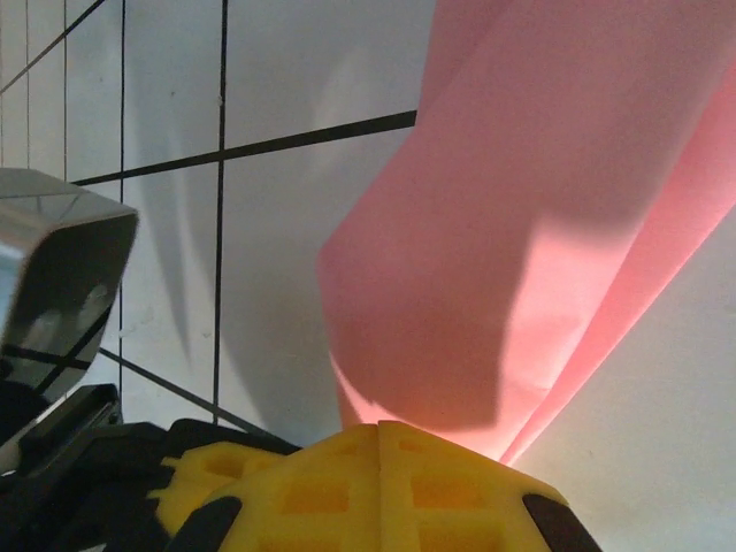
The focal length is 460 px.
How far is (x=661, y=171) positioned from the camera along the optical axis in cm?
7.5

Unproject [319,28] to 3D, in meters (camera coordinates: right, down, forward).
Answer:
(-0.015, -0.076, 0.136)

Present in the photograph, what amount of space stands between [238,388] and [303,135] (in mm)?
95

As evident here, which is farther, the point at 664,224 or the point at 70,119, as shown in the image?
the point at 70,119

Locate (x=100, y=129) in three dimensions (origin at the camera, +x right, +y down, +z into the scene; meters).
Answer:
(-0.154, -0.088, 0.260)

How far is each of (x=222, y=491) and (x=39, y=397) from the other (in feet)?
0.209

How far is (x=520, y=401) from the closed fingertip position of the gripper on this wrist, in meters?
0.031

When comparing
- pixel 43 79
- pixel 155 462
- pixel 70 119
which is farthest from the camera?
pixel 43 79

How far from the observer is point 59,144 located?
31.3cm

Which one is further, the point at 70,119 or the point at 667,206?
the point at 70,119

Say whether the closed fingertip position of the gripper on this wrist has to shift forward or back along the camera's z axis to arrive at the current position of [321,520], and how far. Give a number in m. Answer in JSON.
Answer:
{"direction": "back", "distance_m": 0.034}

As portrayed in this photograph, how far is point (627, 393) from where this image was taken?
8.3 cm

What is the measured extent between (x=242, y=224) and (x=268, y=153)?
0.093 feet

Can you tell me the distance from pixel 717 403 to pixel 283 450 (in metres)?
0.100

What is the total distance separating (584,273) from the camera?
0.279ft

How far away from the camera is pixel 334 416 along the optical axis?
137 millimetres

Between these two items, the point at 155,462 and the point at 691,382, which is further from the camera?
the point at 155,462

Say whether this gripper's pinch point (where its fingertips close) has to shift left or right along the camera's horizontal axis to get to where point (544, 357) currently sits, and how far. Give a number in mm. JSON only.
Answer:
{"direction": "right", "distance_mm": 33}

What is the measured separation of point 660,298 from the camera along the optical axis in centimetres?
8.0

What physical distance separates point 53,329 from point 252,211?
80 millimetres

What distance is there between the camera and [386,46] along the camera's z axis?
4.69 inches

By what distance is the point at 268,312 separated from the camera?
156 mm

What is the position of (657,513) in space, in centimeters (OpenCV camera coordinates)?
(5.2, 4.2, 8.1)

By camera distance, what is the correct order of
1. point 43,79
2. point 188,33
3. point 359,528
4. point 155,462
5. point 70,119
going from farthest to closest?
point 43,79 → point 70,119 → point 188,33 → point 155,462 → point 359,528

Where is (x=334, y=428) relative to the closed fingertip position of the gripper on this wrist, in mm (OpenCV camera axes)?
(-12, 10, 43)

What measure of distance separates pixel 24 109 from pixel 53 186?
0.379 meters

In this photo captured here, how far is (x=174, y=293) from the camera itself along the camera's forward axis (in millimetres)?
203
